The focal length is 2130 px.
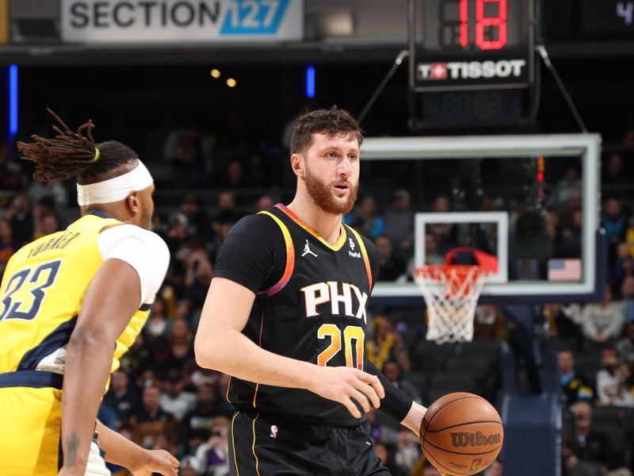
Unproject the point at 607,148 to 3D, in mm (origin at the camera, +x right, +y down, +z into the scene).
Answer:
(4455, -1367, 32617)

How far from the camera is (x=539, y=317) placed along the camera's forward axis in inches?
701

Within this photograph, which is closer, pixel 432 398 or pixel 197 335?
pixel 197 335

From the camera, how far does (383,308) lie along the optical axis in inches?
1039

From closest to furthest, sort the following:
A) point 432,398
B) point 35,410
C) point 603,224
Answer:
point 35,410 < point 432,398 < point 603,224

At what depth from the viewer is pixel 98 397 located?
260 inches

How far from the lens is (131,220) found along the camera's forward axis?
7.83 metres

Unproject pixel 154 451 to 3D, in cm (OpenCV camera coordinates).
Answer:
(-63, 82, 819)

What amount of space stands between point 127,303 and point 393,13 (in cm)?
2237

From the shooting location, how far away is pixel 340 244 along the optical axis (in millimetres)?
8252

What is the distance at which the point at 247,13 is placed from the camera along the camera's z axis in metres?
29.0

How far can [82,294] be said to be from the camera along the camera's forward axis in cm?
694

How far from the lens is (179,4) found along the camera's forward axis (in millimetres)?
29008

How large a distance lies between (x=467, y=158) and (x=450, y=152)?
40cm

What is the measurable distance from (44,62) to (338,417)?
81.0 ft

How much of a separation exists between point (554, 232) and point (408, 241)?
131 centimetres

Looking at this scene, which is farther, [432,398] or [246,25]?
[246,25]

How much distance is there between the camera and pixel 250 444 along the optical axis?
25.5 ft

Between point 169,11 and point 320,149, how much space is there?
21333 mm

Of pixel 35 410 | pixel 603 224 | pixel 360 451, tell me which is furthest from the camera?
pixel 603 224

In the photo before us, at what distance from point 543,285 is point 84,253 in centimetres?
959

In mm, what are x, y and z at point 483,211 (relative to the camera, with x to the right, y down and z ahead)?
(1333, -213, 17078)

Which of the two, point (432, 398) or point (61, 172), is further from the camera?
point (432, 398)
